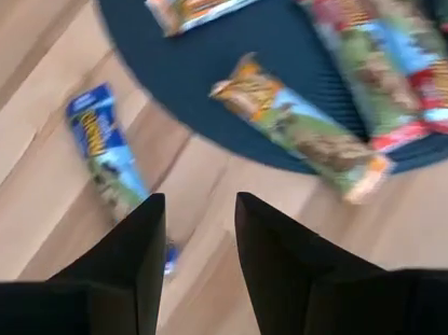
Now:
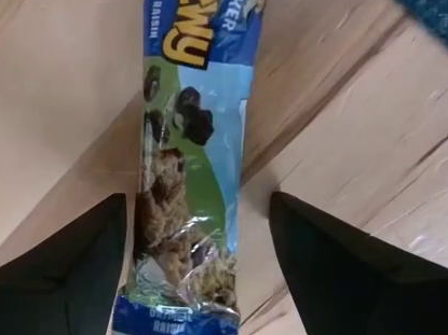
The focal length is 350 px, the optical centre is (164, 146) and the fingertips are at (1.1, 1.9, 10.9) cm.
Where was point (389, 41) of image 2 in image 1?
[188, 141]
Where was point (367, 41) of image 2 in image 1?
[180, 143]
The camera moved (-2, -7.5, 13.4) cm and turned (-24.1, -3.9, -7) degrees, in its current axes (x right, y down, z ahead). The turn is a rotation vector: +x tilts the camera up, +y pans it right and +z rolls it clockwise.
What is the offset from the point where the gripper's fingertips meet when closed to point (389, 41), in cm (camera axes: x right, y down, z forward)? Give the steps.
In image 1: (188, 141)
Lens distortion: small
Corrected for the turn = (188, 141) rotated by (24.1, 3.9, 7) degrees = (226, -12)
Parallax in x = 226 - 389 = -163 px
Pixels from centre = 226 - 164 = 62 px
Depth = (focal length * move right - pixels from centre * move ahead) / parallax = (350 * (-2) - 62 * 13.4) / (-163) = (-700 - 830.8) / (-163) = -1530.8 / (-163) = 9.4 cm
Right of the camera = (x - centre x) * depth / focal length = (389 - 164) * 9.4 / 350 = 6.0 cm
Down from the camera = (y - centre y) * depth / focal length = (41 - 146) * 9.4 / 350 = -2.8 cm
Offset = (right, down, depth) - fingertips = (6.0, -2.8, 9.4) - (1.1, 1.9, 10.9) = (4.9, -4.7, -1.5) cm
Between the fingers? no
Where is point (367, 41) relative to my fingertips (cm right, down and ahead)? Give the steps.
In image 1: (180, 143)
Lens distortion: small
Corrected for the turn = (180, 143) rotated by (24.1, 3.9, 7) degrees = (217, -10)
Parallax in x = 217 - 367 = -150 px
Pixels from centre = 217 - 164 = 53 px
Depth = (focal length * move right - pixels from centre * move ahead) / parallax = (350 * (-2) - 53 * 13.4) / (-150) = (-700 - 710.2) / (-150) = -1410.2 / (-150) = 9.4 cm
Right of the camera = (x - centre x) * depth / focal length = (367 - 164) * 9.4 / 350 = 5.5 cm
Down from the camera = (y - centre y) * depth / focal length = (41 - 146) * 9.4 / 350 = -2.8 cm
Offset = (right, down, depth) - fingertips = (5.5, -2.8, 9.4) - (1.1, 1.9, 10.9) = (4.4, -4.7, -1.5) cm
Between the fingers? no
